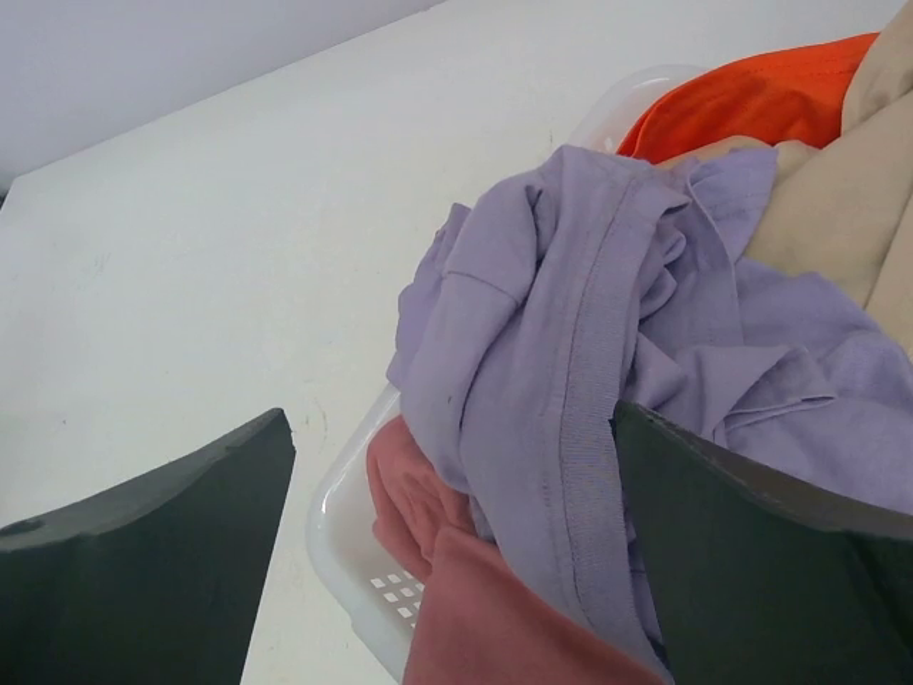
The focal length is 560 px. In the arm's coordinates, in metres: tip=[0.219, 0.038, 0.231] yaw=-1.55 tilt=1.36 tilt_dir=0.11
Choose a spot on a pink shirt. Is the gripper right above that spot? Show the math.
Pink shirt: at (471, 585)
Going straight down, the gripper lands at: (502, 459)
Gap right in the image ≈ -0.031 m
Gap up in the image ≈ -0.036 m
Image right, in the arm's axes = (cos(yaw), sin(yaw)) = (cos(-1.55), sin(-1.55)) = (0.021, -1.000)
Image up, in the arm's axes = (-sin(yaw), cos(yaw)) = (1.000, 0.021)
Move = gap right * image right + gap up * image up = -0.031 * (0.021, -1.000) + (-0.036) * (1.000, 0.021) = (-0.037, 0.030) m
Goal = tip + move = (0.219, 0.038) + (-0.037, 0.030) = (0.182, 0.068) m
Distance to move = sqrt((-0.037)^2 + 0.030^2) = 0.048 m
Lined up (within 0.02 m)? 0.048 >= 0.02, so no
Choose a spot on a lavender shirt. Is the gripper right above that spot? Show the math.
Lavender shirt: at (571, 358)
Going straight down, the gripper lands at: (502, 459)
Gap right in the image ≈ 0.028 m
Gap up in the image ≈ 0.030 m
Image right, in the arm's axes = (cos(yaw), sin(yaw)) = (cos(-1.55), sin(-1.55)) = (0.021, -1.000)
Image up, in the arm's axes = (-sin(yaw), cos(yaw)) = (1.000, 0.021)
Move = gap right * image right + gap up * image up = 0.028 * (0.021, -1.000) + 0.030 * (1.000, 0.021) = (0.031, -0.027) m
Goal = tip + move = (0.219, 0.038) + (0.031, -0.027) = (0.250, 0.011) m
Distance to move = sqrt(0.031^2 + (-0.027)^2) = 0.041 m
Lined up (within 0.02 m)? 0.041 >= 0.02, so no
